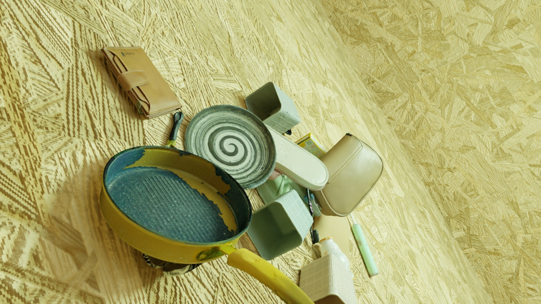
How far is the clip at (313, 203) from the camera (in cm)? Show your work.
Edges: (306, 195), (317, 216)
Real span across the line of sight ≈ 5.4 cm
Span in pixels = √((317 - 306)² + (216 - 195)²) = 24 px
Focal length ≈ 390 px
Depth = focal length · real span / span in pixels = 390 · 5.4 / 24 = 87.8 cm
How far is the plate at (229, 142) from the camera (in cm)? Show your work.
Edges: (193, 116), (274, 169)
Real span across the line of sight ≈ 18.1 cm
Span in pixels = √((274 - 193)² + (169 - 116)²) = 97 px
Depth = focal length · real span / span in pixels = 390 · 18.1 / 97 = 72.8 cm
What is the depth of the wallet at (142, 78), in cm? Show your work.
Edges: (116, 47), (165, 114)
Real span across the line of sight ≈ 14.0 cm
Span in pixels = √((165 - 116)² + (114 - 47)²) = 83 px
Depth = focal length · real span / span in pixels = 390 · 14.0 / 83 = 65.8 cm
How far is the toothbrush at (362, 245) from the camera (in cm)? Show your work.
Edges: (350, 214), (374, 275)
Real span across the line of sight ≈ 18.8 cm
Span in pixels = √((374 - 350)² + (275 - 214)²) = 66 px
Depth = focal length · real span / span in pixels = 390 · 18.8 / 66 = 111.1 cm
